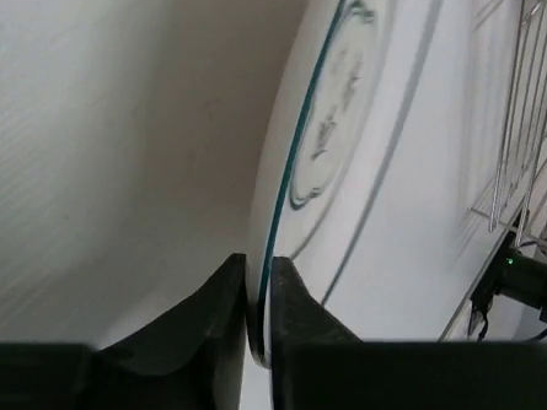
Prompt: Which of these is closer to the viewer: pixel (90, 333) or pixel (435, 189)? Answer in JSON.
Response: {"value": "pixel (90, 333)"}

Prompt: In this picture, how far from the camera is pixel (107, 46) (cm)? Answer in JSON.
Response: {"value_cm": 12.5}

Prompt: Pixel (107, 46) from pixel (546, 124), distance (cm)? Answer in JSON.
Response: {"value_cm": 62.0}

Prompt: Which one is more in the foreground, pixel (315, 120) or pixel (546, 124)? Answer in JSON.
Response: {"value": "pixel (315, 120)"}

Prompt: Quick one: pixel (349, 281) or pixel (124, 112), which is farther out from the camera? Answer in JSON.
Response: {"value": "pixel (349, 281)"}

